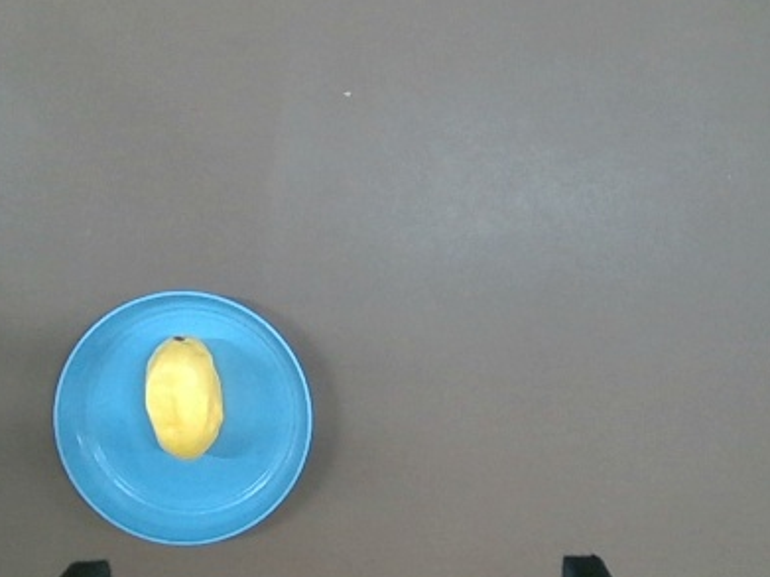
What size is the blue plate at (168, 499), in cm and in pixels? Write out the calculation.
Physical size ≈ 19.8 cm
Edges: (54, 418), (312, 418)
Size in pixels = 312 - 54 = 258 px
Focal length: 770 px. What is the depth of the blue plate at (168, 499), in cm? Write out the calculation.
Depth = focal length * physical size / size in pixels = 770 * 19.8 / 258 = 59.1 cm
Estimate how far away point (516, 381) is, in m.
0.614
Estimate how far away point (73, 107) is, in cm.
59.2
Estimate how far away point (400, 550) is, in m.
0.618
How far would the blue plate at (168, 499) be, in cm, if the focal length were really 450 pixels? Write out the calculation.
Depth = focal length * physical size / size in pixels = 450 * 19.8 / 258 = 34.5 cm
